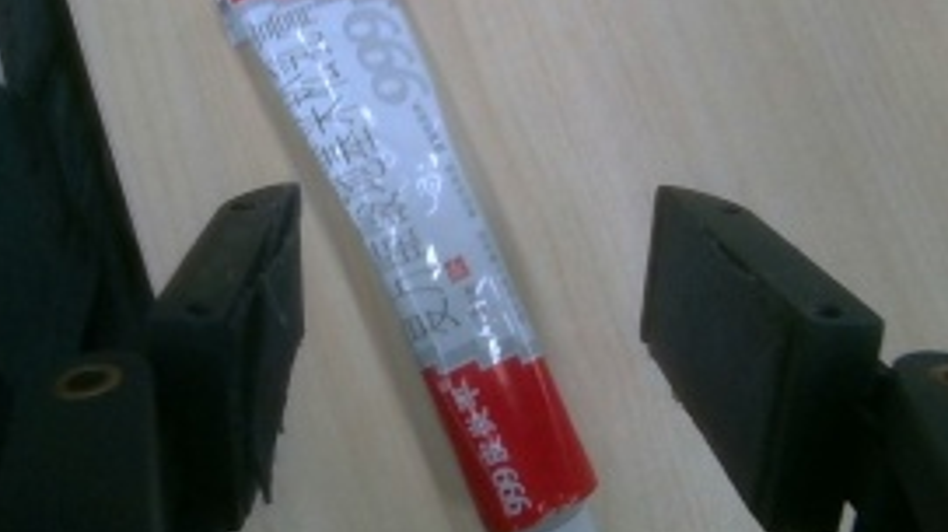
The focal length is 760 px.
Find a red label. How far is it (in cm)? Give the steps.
Position in the image: (515, 442)
Endpoints: (487, 370), (546, 516)
Apparent span = sqrt((546 - 487)^2 + (516 - 370)^2) = 157 px
Actual span: about 2.7 cm
Depth = focal length * actual span / apparent span = 760 * 2.7 / 157 = 13.1 cm
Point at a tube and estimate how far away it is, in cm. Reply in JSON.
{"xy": [309, 12], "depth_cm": 13.2}
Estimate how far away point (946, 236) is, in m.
0.147
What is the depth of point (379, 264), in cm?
13.8
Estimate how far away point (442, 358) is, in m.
0.134
